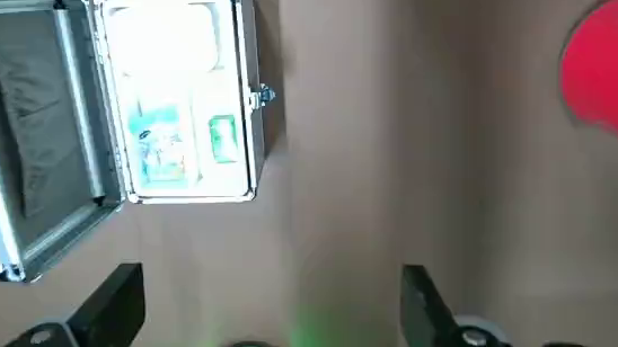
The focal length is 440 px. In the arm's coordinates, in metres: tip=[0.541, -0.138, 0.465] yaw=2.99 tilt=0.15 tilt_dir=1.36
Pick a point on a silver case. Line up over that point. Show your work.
Silver case: pixel (166, 96)
Going straight down, the gripper lands at: (300, 74)
Gap right in the picture ≈ -0.159 m
Gap up in the picture ≈ -0.010 m
Picture right, in the arm's axes = (cos(yaw), sin(yaw)) = (cos(2.99), sin(2.99)) = (-0.989, 0.151)
Picture up, in the arm's axes = (-sin(yaw), cos(yaw)) = (-0.151, -0.989)
Move = gap right · picture right + gap up · picture up = -0.159 · (-0.989, 0.151) + (-0.010) · (-0.151, -0.989) = (0.159, -0.014) m
Goal = tip + move = (0.541, -0.138) + (0.159, -0.014) = (0.700, -0.152) m
Distance to move = √(0.159² + (-0.014)²) = 0.160 m
Lined up to begin with (within 0.02 m)? 0.160 ≥ 0.02, so no
